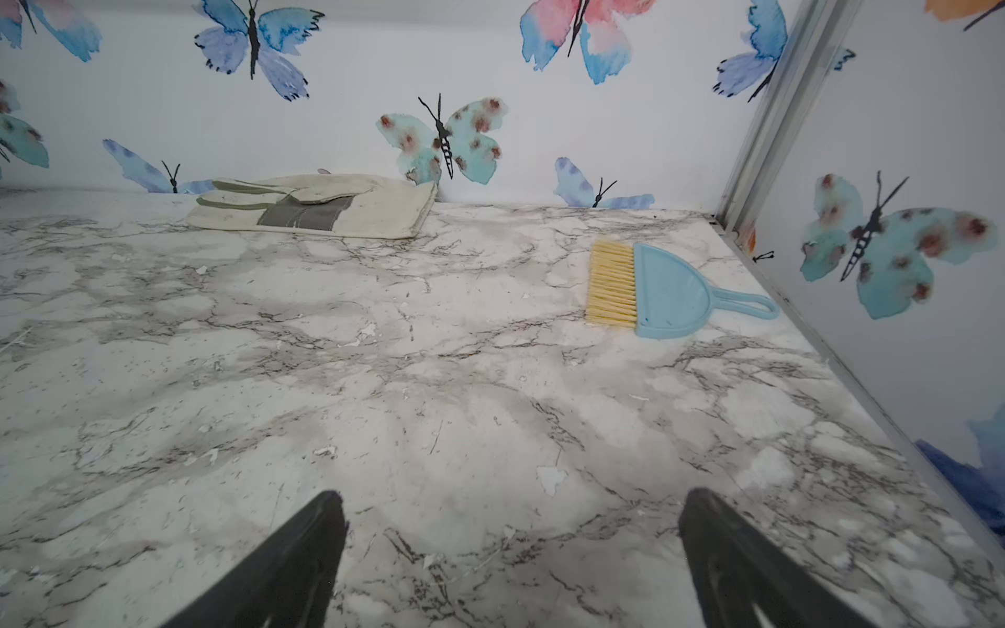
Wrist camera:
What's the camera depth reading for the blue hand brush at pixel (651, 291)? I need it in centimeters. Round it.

31

